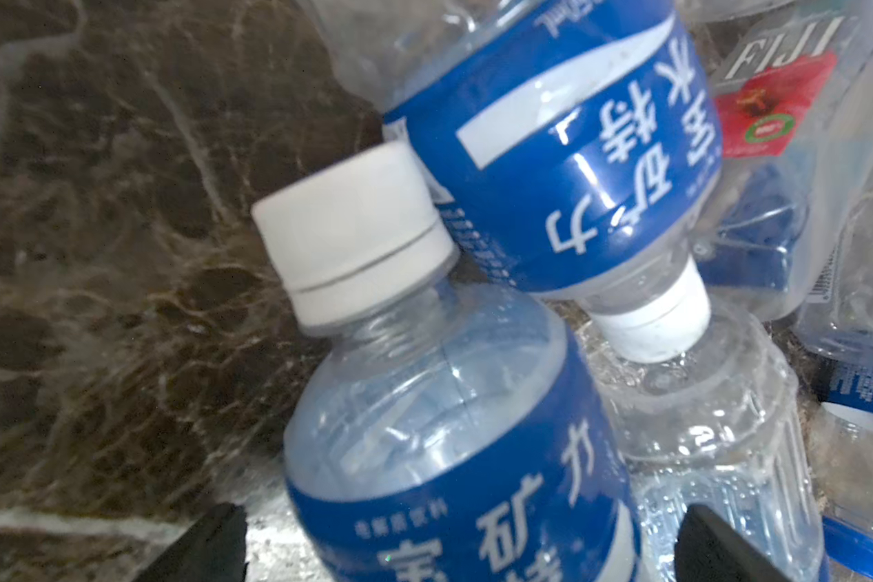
Carrying the blue-labelled bottle @ [433, 428] to the squarish Fiji bottle @ [807, 91] means a horizontal move to the right in the frame.
The squarish Fiji bottle @ [807, 91] is the target; the vertical direction the blue-labelled bottle @ [433, 428] needs to travel in the image is up.
Pushing the squarish Fiji bottle @ [807, 91] to the blue-labelled bottle @ [433, 428] moves it, in depth from the camera, closer
